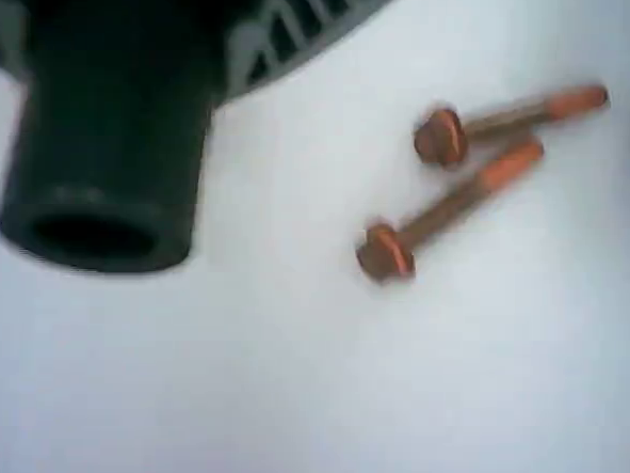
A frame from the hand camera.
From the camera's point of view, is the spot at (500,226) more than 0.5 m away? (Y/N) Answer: N
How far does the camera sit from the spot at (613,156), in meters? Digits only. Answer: 0.258
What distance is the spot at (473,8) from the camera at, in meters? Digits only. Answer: 0.276
